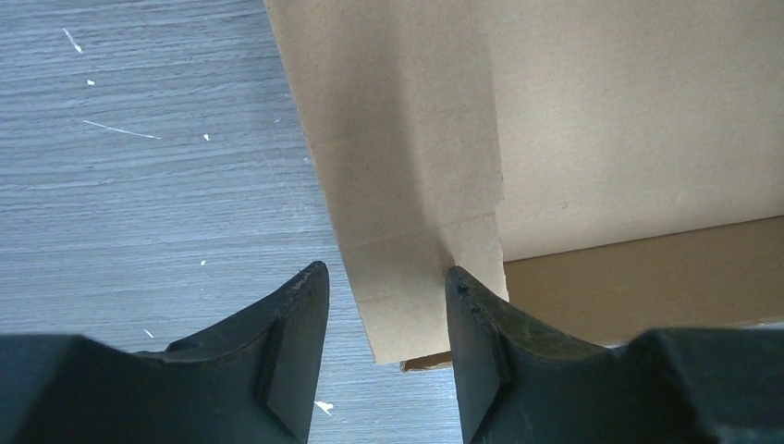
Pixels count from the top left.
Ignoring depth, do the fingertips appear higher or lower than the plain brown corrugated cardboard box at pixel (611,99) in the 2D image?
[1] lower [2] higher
1
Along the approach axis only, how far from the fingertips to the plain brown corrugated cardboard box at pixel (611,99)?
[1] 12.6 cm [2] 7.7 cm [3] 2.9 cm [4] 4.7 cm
2
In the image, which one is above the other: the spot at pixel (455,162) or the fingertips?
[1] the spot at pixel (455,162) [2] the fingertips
1
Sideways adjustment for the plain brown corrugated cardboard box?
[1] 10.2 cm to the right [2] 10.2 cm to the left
1
